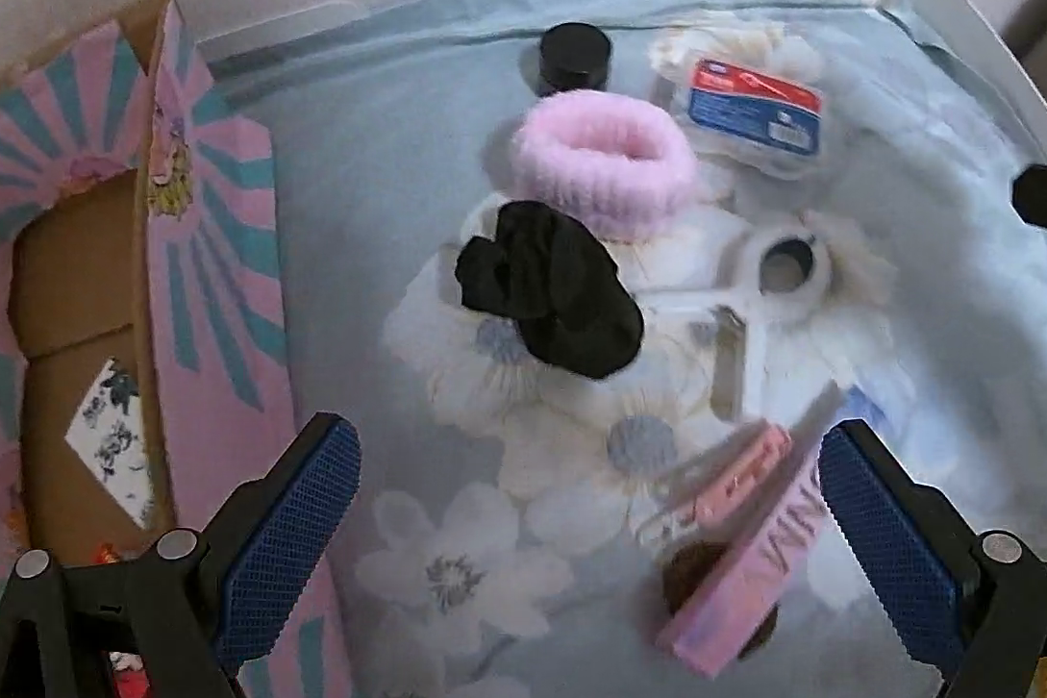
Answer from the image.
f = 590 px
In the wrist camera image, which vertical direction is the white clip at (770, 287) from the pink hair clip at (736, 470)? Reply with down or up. up
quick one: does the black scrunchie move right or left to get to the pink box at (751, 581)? right
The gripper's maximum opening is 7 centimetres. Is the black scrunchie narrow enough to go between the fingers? yes
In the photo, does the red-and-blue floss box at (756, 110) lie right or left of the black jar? right
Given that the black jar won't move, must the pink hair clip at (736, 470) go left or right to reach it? left
